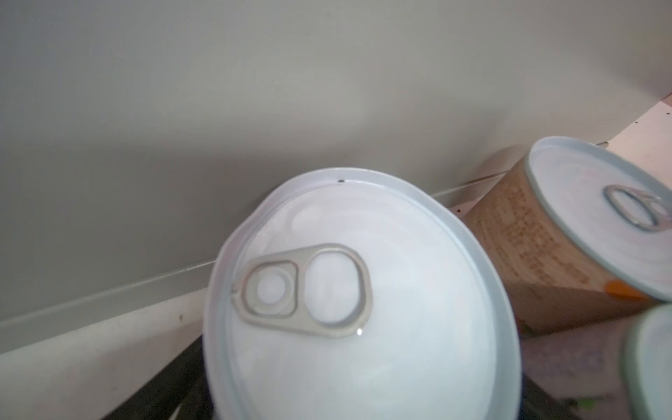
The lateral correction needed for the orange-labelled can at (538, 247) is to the right.
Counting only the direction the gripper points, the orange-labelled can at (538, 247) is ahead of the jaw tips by 0.5 in.
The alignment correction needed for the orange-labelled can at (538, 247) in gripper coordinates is 3.1 in to the right and 1.3 in up.
